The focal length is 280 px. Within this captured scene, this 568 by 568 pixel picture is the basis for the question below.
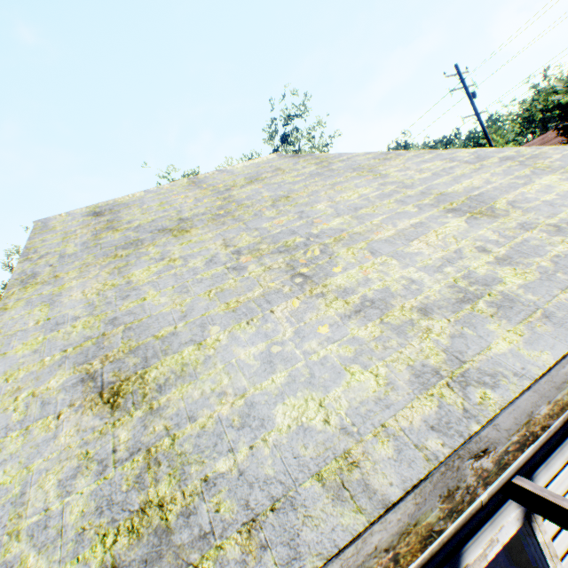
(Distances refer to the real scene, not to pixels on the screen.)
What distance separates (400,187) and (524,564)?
4621 mm

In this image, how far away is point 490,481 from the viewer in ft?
5.24

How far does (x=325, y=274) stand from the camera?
3.12 meters

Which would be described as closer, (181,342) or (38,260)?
(181,342)

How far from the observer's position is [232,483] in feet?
5.42

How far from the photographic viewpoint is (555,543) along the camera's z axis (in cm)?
212

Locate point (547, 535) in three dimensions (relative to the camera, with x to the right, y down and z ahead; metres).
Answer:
(1.93, 1.85, 2.09)

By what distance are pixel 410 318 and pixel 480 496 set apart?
1.30 m

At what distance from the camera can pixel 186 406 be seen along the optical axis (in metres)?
2.07

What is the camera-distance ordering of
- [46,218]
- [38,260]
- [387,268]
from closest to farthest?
1. [387,268]
2. [38,260]
3. [46,218]

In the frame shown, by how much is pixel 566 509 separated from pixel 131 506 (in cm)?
226

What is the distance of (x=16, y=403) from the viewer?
2.29 meters

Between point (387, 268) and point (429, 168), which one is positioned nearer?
point (387, 268)

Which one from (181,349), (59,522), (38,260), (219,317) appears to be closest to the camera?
(59,522)

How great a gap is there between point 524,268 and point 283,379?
8.52 ft

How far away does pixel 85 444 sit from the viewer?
195cm

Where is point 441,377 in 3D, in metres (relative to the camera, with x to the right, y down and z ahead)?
(1.11, 0.66, 2.00)

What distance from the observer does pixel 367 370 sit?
6.95ft

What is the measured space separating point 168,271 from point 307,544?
307 cm

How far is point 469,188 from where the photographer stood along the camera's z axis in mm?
4371

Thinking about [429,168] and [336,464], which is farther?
[429,168]

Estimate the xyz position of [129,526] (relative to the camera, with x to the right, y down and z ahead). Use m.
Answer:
(-0.85, 1.33, 1.55)

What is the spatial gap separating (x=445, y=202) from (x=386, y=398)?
334 centimetres
